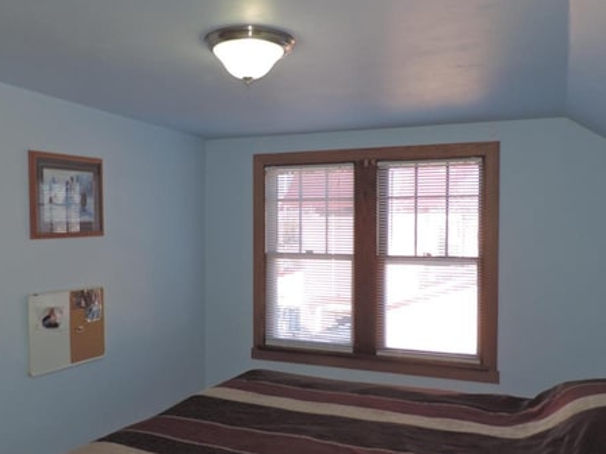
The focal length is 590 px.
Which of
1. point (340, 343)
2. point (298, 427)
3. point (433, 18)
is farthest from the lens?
point (340, 343)

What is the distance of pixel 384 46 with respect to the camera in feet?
7.81

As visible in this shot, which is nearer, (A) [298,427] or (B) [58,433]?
(A) [298,427]

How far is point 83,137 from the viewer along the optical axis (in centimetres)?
356

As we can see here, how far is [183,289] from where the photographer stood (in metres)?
4.61

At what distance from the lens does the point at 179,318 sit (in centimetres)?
455

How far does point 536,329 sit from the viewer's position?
4011 millimetres

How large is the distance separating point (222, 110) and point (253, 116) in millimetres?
283

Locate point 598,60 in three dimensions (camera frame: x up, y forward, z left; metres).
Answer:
(0.62, 2.30, -1.09)

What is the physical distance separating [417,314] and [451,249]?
0.53m

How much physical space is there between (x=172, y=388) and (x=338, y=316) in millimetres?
1399

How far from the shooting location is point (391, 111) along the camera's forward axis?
371 cm

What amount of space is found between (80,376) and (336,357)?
6.19ft

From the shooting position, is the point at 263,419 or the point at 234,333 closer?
the point at 263,419

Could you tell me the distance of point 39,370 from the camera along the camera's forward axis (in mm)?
3203

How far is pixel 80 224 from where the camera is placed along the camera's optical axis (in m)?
3.53

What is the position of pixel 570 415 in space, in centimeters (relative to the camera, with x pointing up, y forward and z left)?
(-76, 242, -107)

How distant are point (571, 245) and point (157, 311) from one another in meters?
2.88

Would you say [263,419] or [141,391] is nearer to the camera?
[263,419]

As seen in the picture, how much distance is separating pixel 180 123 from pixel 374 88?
5.38ft

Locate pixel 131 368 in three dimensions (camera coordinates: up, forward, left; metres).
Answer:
(-0.98, 3.99, 1.19)

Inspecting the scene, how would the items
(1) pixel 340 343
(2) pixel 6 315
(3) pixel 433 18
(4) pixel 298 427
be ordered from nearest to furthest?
(3) pixel 433 18, (4) pixel 298 427, (2) pixel 6 315, (1) pixel 340 343

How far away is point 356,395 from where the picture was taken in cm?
302
